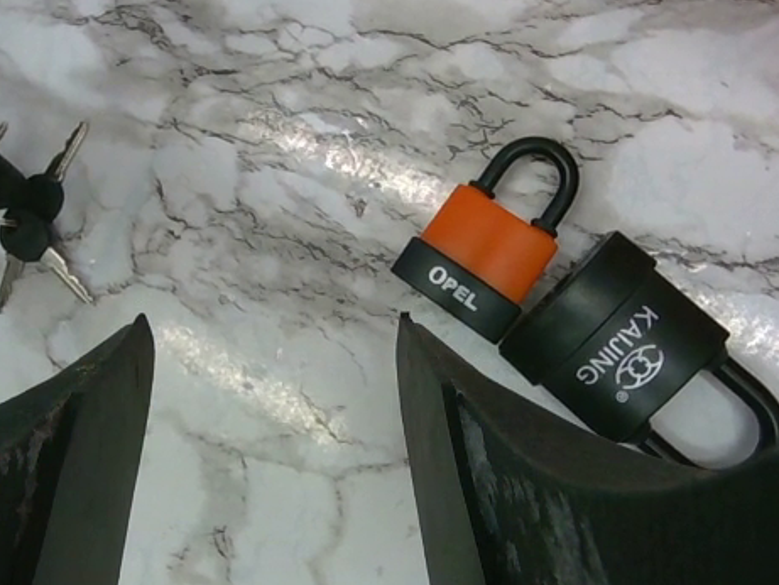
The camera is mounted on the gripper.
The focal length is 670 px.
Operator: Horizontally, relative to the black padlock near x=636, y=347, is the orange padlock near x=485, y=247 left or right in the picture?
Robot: Left
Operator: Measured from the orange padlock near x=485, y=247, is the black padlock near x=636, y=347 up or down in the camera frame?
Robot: Down
